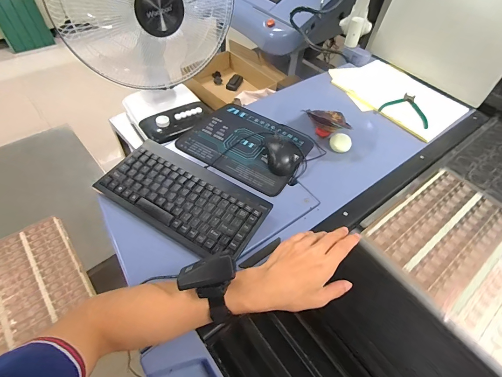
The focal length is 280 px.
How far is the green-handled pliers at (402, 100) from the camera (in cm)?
75.7
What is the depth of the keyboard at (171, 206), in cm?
50.6
